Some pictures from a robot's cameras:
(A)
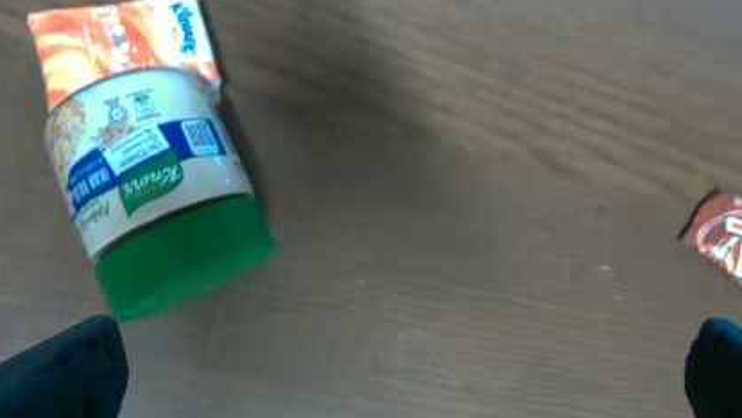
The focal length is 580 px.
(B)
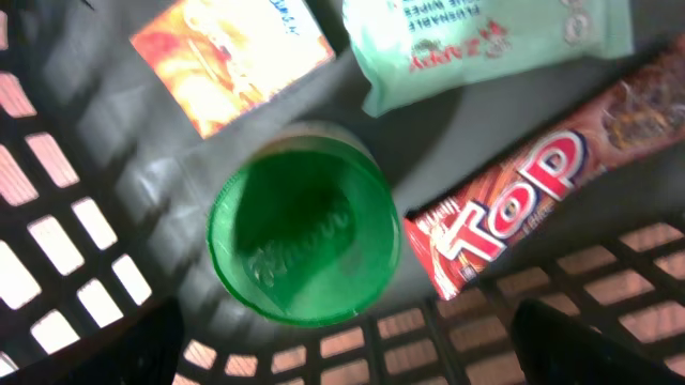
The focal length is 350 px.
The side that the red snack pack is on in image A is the right.
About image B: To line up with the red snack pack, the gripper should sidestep right.
